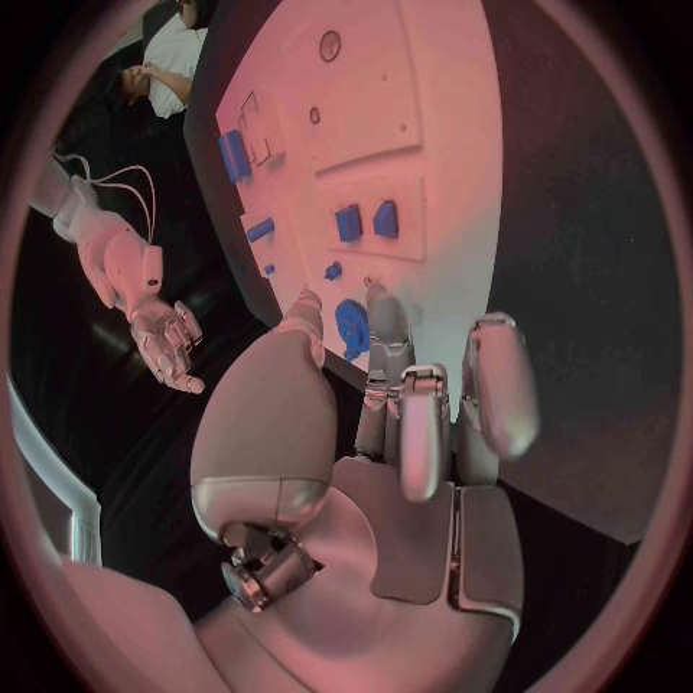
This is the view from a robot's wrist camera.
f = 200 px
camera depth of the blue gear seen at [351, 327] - 22.7 cm
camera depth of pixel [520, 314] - 11.1 cm
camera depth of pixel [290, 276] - 29.0 cm
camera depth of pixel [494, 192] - 8.5 cm
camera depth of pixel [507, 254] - 9.9 cm
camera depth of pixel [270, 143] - 15.6 cm
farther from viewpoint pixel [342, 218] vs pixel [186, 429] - pixel [186, 429]
